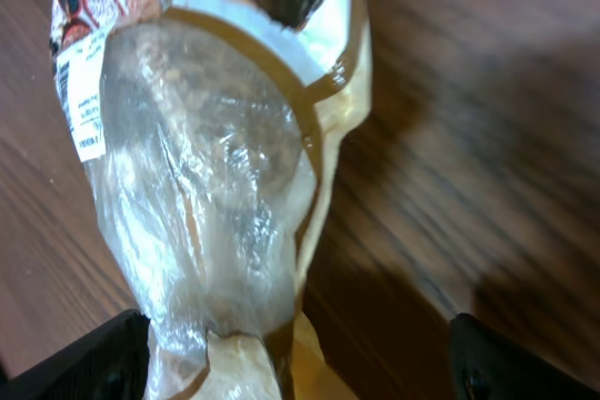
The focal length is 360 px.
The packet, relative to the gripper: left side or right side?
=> Left
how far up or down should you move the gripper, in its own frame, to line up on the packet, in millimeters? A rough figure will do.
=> Up 59 mm
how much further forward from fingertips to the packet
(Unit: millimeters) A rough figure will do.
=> 12 mm
